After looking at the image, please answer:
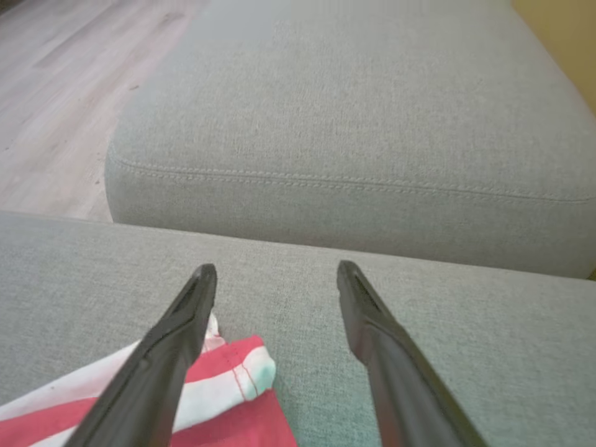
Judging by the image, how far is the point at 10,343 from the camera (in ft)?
0.473

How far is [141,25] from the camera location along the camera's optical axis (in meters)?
1.458

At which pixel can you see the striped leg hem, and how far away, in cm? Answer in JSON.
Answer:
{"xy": [234, 385], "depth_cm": 12.1}

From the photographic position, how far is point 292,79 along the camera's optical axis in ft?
1.132

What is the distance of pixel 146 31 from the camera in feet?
4.618

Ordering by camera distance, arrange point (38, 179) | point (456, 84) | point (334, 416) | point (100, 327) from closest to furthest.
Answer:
point (334, 416) < point (100, 327) < point (456, 84) < point (38, 179)

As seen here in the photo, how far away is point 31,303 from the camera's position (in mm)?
162

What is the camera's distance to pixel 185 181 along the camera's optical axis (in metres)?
0.308

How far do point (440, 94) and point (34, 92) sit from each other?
1424 millimetres

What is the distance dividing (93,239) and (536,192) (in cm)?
36.4

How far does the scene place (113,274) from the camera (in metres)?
0.179

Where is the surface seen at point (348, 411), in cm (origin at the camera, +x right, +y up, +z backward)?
(2.2, -8.2, -12.9)

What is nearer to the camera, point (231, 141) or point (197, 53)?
point (231, 141)

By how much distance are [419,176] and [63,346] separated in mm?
292

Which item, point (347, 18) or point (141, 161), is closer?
point (141, 161)

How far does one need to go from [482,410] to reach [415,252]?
0.616ft

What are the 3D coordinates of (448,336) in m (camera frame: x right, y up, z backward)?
(0.077, -0.058, -0.158)

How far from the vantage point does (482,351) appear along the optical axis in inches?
6.02
